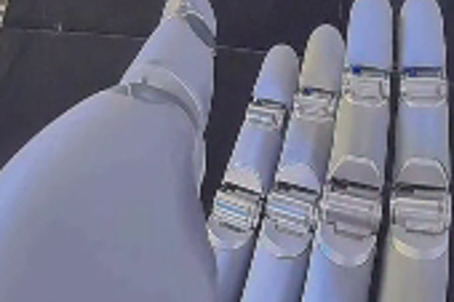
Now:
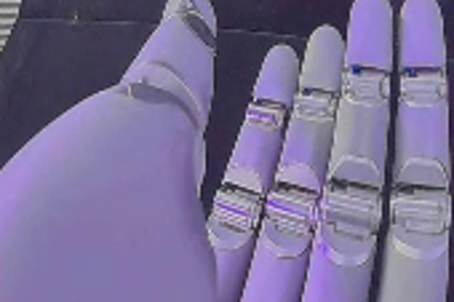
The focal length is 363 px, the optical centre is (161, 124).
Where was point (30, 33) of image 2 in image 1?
[14, 43]
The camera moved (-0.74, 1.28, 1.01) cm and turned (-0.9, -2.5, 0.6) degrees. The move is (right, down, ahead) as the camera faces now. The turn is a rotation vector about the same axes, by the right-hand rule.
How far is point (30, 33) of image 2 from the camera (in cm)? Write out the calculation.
Match in image 1: (14, 43)
Lens distortion: too large to triangulate
Estimated depth: about 112.4 cm
